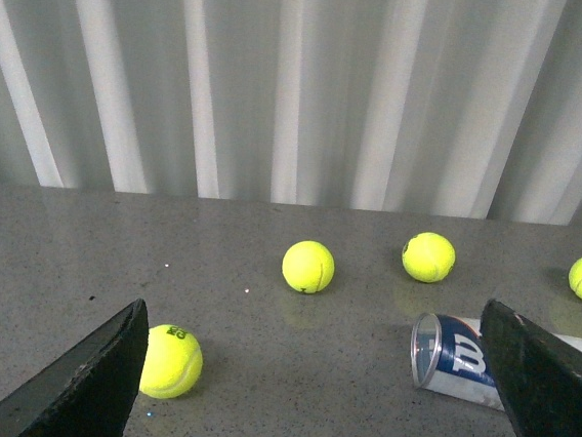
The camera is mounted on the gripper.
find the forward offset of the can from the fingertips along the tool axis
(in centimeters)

About 18.3 cm along the axis.

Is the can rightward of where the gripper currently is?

Yes

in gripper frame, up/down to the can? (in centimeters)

Jog 21.7 cm down.

